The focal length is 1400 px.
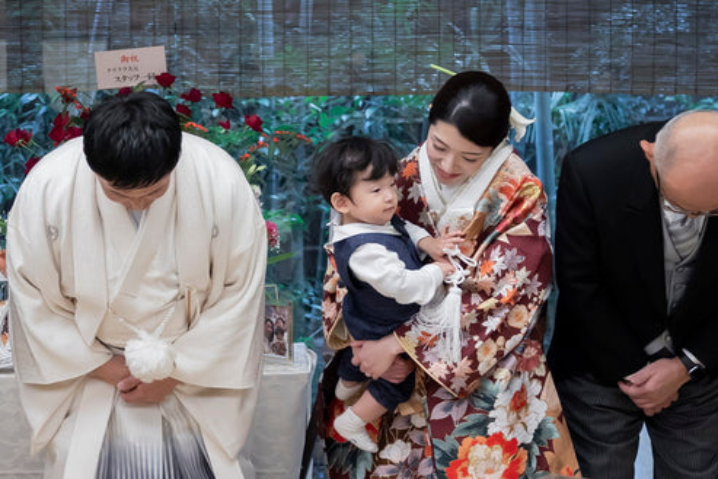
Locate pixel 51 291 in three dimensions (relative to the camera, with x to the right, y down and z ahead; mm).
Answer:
(-710, 122, 3201)

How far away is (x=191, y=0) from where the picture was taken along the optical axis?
4026 millimetres

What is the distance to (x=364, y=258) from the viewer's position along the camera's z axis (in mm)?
3280

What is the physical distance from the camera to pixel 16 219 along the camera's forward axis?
318 centimetres

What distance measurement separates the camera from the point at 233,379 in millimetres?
3264

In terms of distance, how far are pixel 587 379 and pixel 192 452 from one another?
3.29 ft

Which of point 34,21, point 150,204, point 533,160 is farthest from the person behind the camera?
point 533,160

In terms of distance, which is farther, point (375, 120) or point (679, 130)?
point (375, 120)

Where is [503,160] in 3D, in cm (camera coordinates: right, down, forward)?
(34, -19, 340)

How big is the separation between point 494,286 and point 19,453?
4.95 ft

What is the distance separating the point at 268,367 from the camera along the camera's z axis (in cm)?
410

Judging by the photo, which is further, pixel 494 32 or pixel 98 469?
pixel 494 32

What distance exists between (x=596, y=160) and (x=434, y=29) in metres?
0.84

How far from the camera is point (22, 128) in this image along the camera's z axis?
13.8 ft

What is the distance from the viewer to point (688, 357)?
137 inches

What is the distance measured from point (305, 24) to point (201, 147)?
889 mm

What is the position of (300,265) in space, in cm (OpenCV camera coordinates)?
(-19, 9, 459)

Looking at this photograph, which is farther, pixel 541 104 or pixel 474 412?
pixel 541 104

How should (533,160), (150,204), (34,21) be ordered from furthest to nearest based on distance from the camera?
1. (533,160)
2. (34,21)
3. (150,204)

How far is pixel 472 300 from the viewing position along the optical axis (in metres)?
3.32

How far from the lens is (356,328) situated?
3.40 meters

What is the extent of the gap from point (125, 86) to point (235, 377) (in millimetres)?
1122

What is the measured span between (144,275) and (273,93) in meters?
1.07
